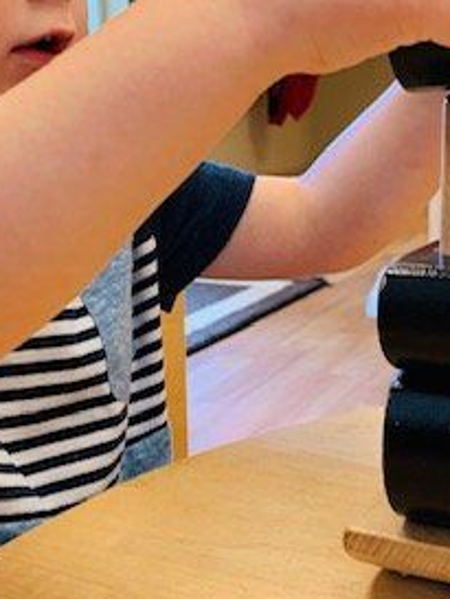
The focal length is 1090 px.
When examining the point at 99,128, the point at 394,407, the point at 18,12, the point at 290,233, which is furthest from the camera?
the point at 290,233

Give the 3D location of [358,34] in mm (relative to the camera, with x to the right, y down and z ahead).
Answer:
(46, -91, 369)

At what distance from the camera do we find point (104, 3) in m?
3.18

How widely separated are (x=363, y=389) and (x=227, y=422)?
1.14ft

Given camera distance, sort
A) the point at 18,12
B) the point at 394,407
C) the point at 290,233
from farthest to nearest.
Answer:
the point at 290,233 > the point at 18,12 > the point at 394,407

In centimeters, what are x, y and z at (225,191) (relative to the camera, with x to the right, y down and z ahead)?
(0, -8, 78)

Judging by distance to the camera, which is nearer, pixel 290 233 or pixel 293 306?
pixel 290 233

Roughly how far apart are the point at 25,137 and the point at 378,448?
11.5 inches

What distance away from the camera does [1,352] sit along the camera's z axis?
40cm

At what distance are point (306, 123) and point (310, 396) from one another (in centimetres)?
235

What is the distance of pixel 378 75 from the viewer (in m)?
4.16

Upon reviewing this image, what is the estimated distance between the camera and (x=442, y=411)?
0.43 metres

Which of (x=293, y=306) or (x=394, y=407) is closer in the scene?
(x=394, y=407)

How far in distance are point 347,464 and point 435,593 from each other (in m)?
0.13

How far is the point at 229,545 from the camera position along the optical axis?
478 millimetres

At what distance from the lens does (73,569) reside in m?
0.46

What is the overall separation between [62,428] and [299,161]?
3.82m

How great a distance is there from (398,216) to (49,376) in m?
0.26

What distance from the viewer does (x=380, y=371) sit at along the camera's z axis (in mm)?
2399

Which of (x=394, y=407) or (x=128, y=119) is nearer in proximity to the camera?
(x=128, y=119)

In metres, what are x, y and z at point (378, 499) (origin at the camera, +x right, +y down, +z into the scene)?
(0.07, 0.09, 0.52)

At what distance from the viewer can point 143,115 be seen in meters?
0.37

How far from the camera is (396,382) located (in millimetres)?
443
